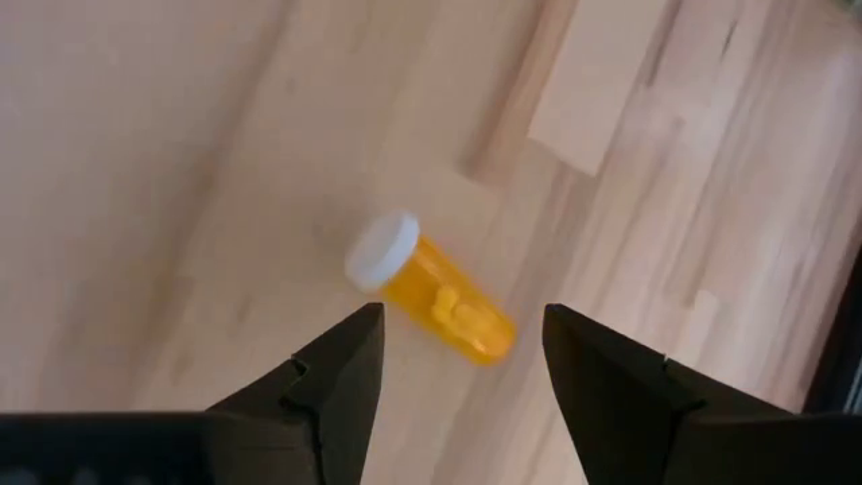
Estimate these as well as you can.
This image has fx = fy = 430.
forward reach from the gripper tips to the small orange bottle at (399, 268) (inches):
1.0
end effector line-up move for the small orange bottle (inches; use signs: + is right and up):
[-0.8, 0.1]
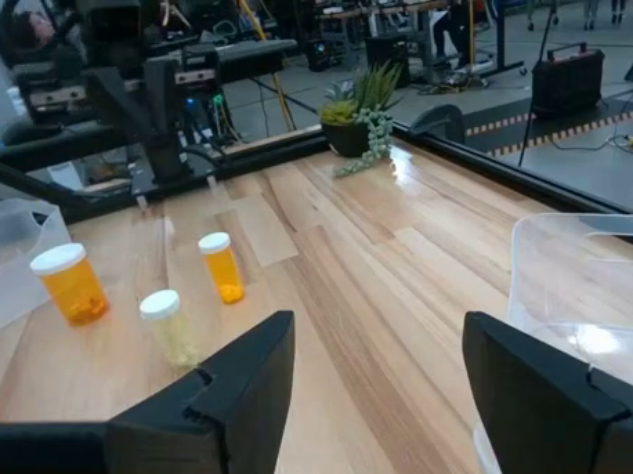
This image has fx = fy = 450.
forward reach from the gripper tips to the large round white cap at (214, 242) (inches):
10.3
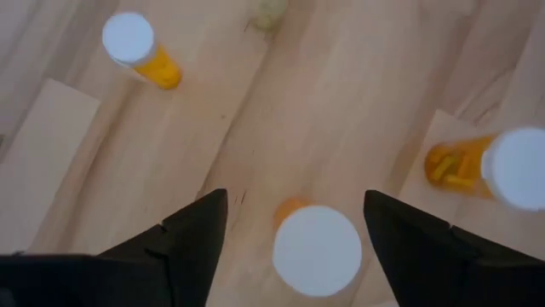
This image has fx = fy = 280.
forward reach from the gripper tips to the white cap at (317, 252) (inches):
0.8
